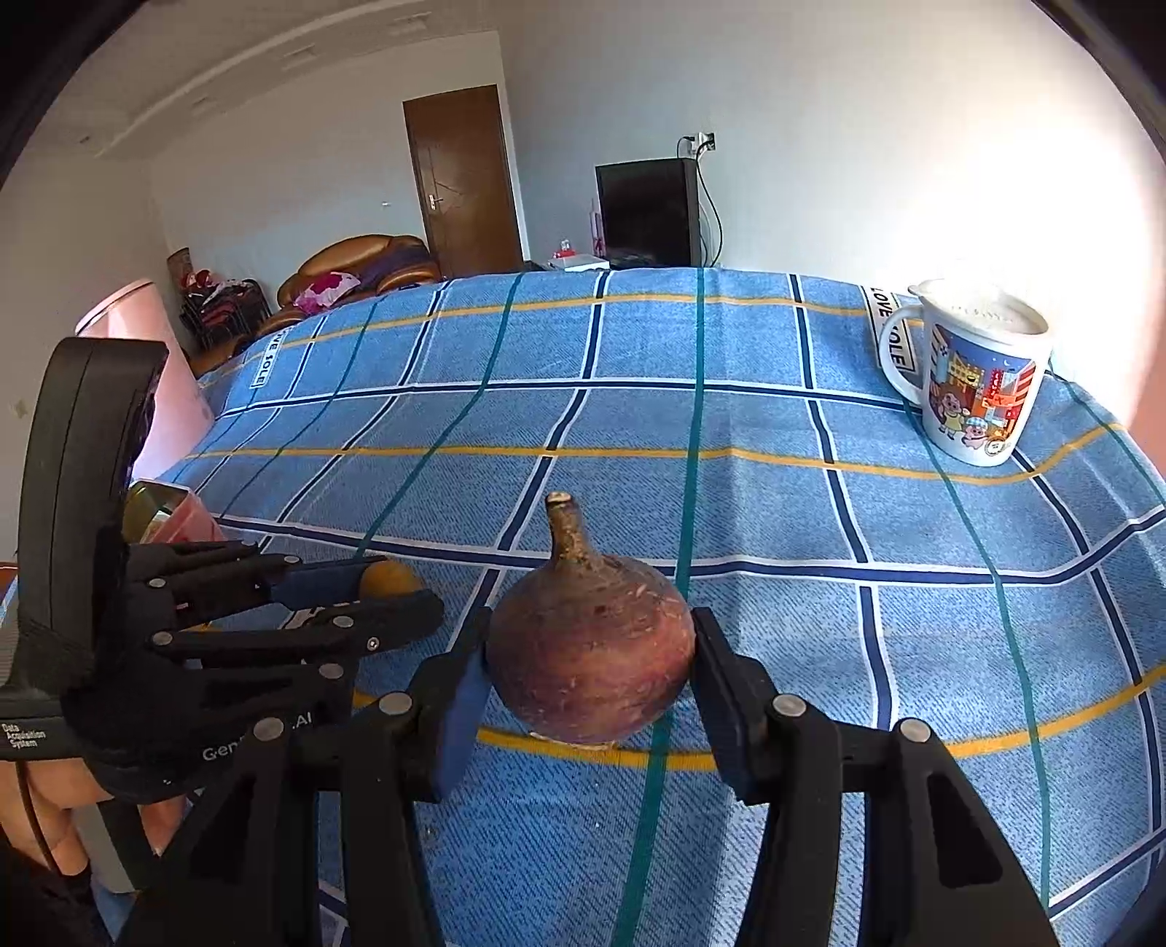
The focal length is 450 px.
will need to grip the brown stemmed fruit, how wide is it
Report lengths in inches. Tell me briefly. Approximately 1.8 inches.
